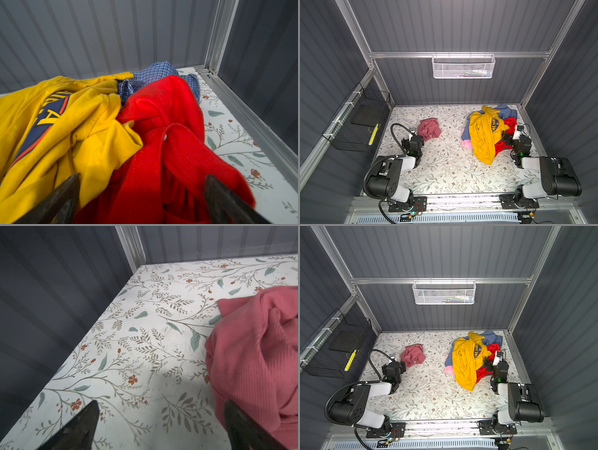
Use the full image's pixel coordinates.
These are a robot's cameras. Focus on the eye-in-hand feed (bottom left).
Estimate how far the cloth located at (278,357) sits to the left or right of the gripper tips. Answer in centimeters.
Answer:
Close to 9.0 cm to the right.
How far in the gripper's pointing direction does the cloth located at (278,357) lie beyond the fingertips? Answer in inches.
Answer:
Around 0.7 in to go.
